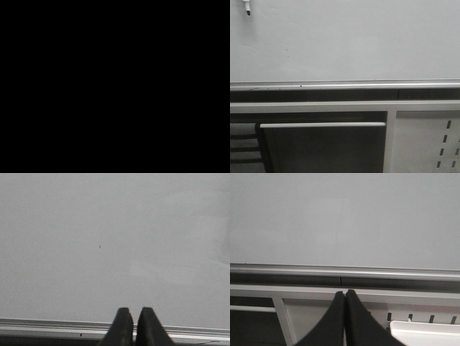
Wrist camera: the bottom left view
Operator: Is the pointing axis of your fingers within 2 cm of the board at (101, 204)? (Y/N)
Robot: N
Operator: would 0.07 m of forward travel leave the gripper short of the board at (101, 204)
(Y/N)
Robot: Y
